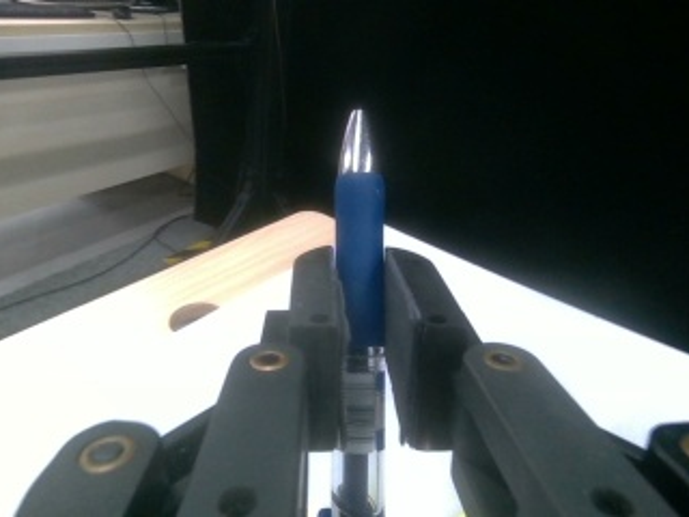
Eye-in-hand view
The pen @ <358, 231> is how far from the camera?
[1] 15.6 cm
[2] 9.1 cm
2
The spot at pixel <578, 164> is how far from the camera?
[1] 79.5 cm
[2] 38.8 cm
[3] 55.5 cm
1
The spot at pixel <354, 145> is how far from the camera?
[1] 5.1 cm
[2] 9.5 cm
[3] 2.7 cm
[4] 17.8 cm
2
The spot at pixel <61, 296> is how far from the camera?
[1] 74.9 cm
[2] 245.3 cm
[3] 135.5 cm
3
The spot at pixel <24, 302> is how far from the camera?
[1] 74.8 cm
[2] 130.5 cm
2
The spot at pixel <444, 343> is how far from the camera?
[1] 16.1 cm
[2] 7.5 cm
2
